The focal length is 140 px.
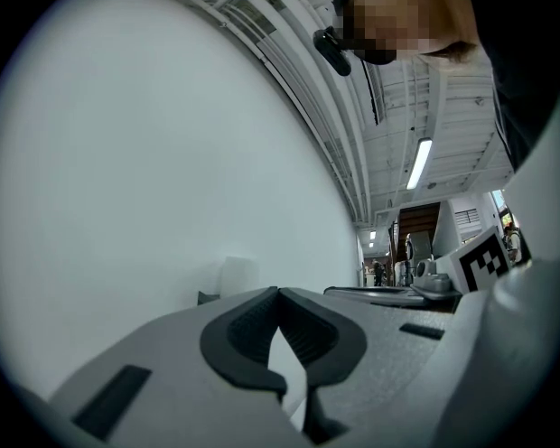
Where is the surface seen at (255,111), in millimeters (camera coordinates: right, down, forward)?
(-127, -581, 577)

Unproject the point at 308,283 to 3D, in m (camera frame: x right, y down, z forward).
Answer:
(0.170, 0.355, 0.769)

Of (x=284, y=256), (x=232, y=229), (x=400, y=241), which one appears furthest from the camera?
(x=400, y=241)

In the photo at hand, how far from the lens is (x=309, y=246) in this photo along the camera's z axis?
0.85m

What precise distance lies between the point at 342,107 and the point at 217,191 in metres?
1.47

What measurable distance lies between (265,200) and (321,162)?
4.398ft

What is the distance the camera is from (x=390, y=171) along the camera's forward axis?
2.10 meters

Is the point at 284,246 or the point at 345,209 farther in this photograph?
the point at 345,209

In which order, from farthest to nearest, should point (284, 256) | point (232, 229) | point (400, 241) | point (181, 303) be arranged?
point (400, 241)
point (284, 256)
point (232, 229)
point (181, 303)

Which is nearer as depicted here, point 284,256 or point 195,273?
point 195,273

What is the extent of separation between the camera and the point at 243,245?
0.42 metres

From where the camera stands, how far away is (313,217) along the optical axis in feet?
3.29

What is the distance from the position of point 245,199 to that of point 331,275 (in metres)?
1.15

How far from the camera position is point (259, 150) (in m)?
0.56

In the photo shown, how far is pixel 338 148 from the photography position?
5.108 feet

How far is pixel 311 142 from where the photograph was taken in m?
1.36

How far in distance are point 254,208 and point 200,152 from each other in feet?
0.83

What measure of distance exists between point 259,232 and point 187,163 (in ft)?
1.04

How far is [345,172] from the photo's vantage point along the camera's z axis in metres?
1.97

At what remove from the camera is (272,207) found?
1.898ft

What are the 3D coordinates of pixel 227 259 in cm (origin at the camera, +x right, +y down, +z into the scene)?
(-14.4, 9.8, 35.2)

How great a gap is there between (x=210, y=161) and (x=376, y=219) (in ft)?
14.73

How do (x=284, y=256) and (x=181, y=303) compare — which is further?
(x=284, y=256)
